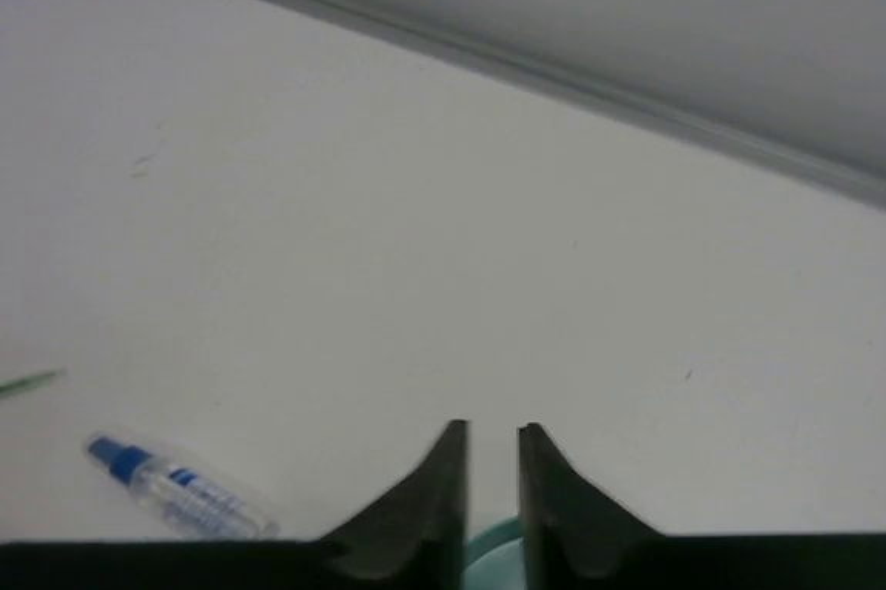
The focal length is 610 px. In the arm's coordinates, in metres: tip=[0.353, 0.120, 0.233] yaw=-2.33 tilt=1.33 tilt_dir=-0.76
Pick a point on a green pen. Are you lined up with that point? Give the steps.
Green pen: pixel (25, 384)
Where the gripper would land if lowered straight down: (489, 559)
Error right in the picture ≈ -0.318 m
Error up in the picture ≈ 0.117 m
Picture right, in the arm's axes = (cos(yaw), sin(yaw)) = (cos(-2.33), sin(-2.33)) = (-0.688, -0.725)
Picture up, in the arm's axes = (-sin(yaw), cos(yaw)) = (0.725, -0.688)
Move = error right · picture right + error up · picture up = -0.318 · (-0.688, -0.725) + 0.117 · (0.725, -0.688) = (0.304, 0.150) m
New position = tip + move = (0.353, 0.120) + (0.304, 0.150) = (0.657, 0.270) m
Distance to move = √(0.304² + 0.150²) = 0.339 m
Lined up (within 0.02 m)? 0.339 ≥ 0.02, so no
